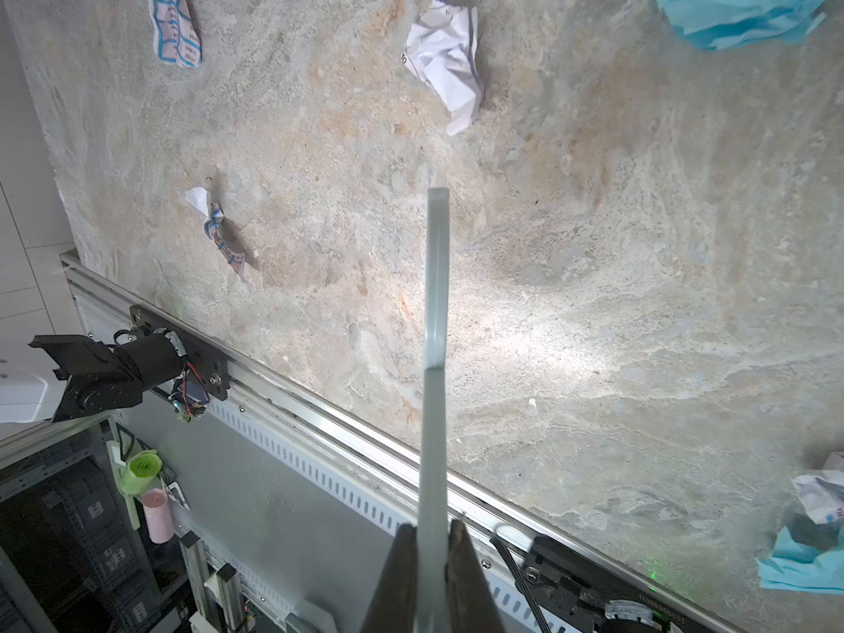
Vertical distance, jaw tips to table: 19.0 cm.
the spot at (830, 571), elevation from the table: 2.5 cm.
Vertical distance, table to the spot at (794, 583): 2.3 cm.
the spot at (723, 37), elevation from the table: 2.0 cm.
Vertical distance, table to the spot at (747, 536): 0.0 cm.
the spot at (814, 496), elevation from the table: 2.3 cm.
